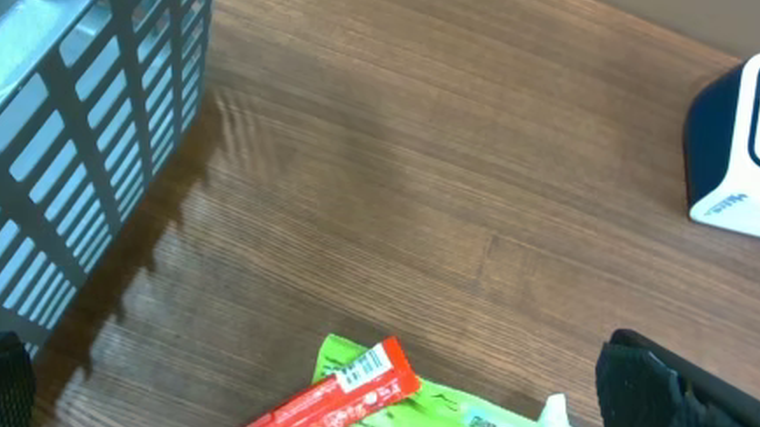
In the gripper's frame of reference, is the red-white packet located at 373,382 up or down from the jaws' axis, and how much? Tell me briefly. Shift 0.194 m down.
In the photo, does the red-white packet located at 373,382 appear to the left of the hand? no
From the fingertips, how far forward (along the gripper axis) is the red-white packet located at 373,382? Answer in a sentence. To be level with the red-white packet located at 373,382, the gripper must still advance 0.175 m.
